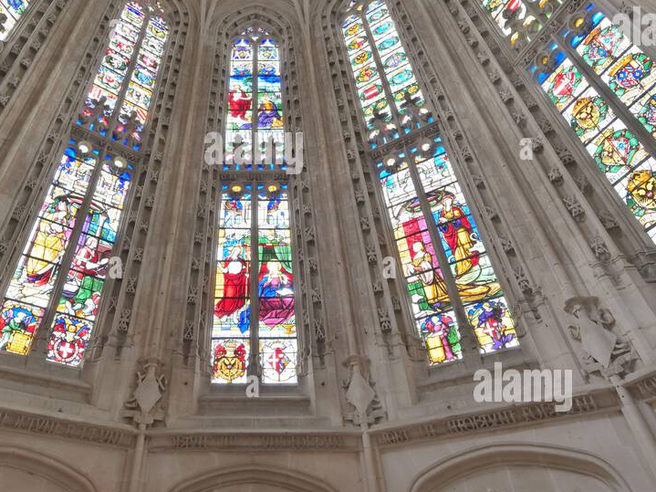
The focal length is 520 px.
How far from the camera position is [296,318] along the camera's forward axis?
10.00m

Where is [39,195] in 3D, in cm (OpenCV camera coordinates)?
(-534, -92, 896)

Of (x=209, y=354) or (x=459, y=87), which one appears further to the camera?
(x=459, y=87)

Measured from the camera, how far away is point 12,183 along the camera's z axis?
27.9 feet

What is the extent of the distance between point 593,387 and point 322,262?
4787 mm

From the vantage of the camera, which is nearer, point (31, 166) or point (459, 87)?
point (31, 166)

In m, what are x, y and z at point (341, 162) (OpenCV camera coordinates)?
(0.24, -1.91, 11.70)

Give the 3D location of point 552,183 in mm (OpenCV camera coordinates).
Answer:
(3524, -1065, 8957)

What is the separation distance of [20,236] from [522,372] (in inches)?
325

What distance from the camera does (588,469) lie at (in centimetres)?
740

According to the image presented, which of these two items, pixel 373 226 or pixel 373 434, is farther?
pixel 373 226

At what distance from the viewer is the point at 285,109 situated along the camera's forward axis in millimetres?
13236

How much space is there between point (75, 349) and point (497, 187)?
308 inches

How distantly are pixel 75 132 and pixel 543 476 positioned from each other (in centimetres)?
1002

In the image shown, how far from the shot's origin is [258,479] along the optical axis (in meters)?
8.12

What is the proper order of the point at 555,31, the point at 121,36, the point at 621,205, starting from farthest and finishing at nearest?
the point at 121,36 → the point at 555,31 → the point at 621,205

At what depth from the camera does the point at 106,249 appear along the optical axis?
960cm

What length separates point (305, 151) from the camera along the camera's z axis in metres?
12.2

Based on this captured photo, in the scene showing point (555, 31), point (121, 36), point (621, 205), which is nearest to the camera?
point (621, 205)

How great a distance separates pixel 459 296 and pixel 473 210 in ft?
5.43

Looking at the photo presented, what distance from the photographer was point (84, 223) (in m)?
9.60

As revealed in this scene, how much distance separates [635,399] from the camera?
7.15 meters

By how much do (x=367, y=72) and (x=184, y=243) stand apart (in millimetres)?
6621
